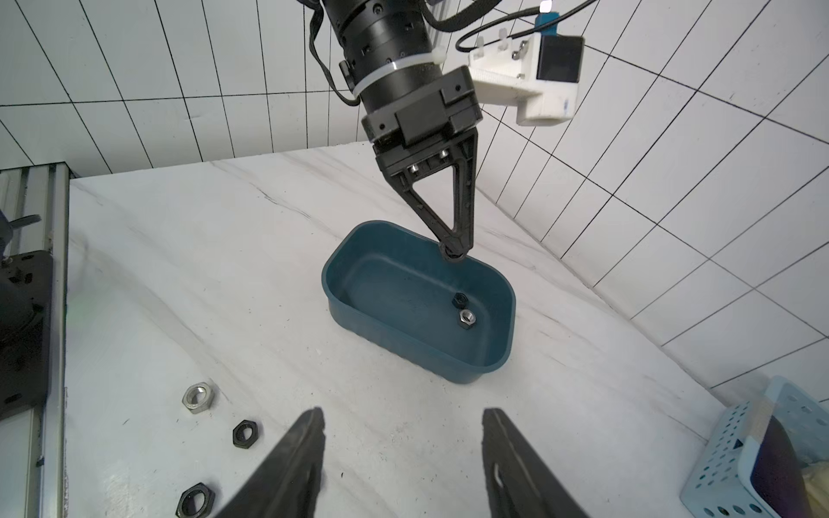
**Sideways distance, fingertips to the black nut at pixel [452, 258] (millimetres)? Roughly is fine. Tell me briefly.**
It comes to 37 mm to the right.

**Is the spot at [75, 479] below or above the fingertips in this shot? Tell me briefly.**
In the shot, the spot at [75, 479] is below the fingertips.

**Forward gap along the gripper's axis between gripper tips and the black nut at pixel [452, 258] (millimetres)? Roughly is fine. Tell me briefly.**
Approximately 146 mm.

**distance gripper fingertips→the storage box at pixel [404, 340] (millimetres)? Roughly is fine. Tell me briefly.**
My estimate: 244 mm.

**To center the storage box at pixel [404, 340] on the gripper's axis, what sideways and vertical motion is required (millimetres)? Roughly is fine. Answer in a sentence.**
It's 1 mm to the left and 141 mm down in the gripper's frame.

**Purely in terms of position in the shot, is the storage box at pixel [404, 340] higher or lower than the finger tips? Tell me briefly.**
In the shot, the storage box at pixel [404, 340] appears higher than the finger tips.

